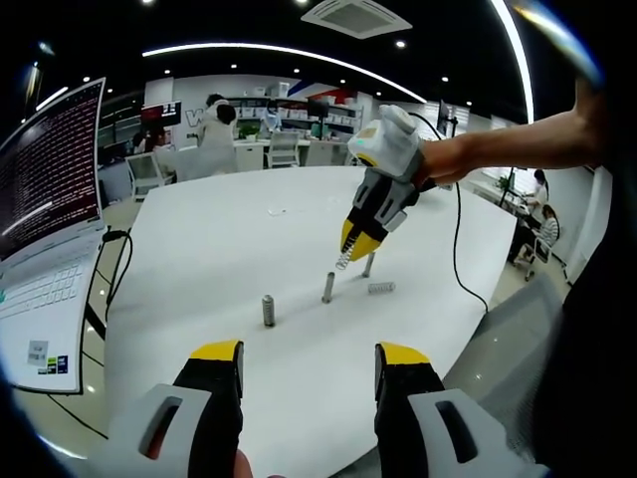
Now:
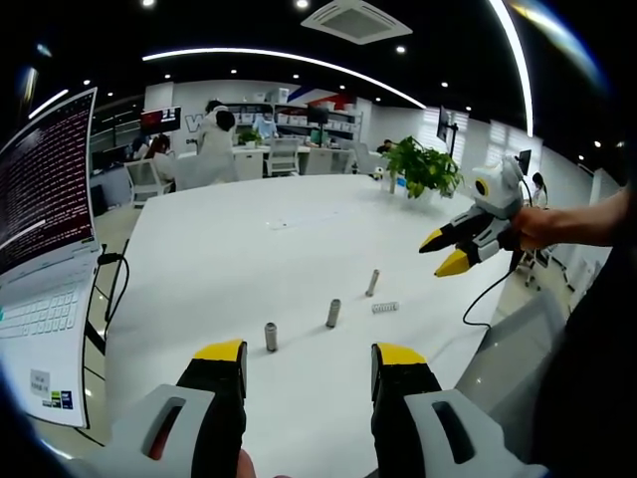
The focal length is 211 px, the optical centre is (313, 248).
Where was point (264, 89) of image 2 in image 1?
[264, 83]
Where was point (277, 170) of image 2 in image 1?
[277, 163]
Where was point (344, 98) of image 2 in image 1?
[345, 92]
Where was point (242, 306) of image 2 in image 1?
[241, 284]
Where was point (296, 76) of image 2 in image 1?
[296, 70]
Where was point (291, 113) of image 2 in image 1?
[291, 106]
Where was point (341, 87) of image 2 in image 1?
[342, 81]
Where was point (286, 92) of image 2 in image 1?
[286, 86]
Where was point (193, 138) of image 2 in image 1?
[194, 133]
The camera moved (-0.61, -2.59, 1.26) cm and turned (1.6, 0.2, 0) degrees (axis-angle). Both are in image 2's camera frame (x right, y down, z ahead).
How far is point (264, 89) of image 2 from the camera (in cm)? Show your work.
In image 1: (264, 83)
Lens distortion: too large to triangulate
Depth ≈ 454.3 cm
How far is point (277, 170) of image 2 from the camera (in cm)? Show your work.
In image 1: (277, 163)
Lens distortion: small
With the camera's turn undone = (277, 163) rotated by (-1.6, -0.2, 0) degrees = (277, 170)
Parallax in x = 277 − 277 = 0 px, too small to triangulate
Depth ≈ 299.1 cm
